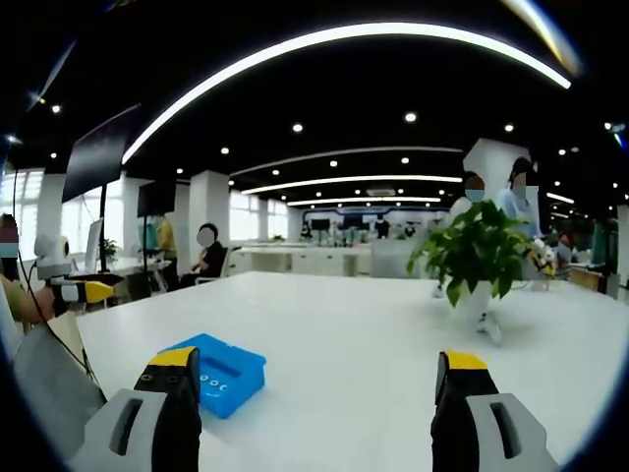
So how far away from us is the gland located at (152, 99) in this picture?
not in the image
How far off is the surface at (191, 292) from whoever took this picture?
80.7 cm
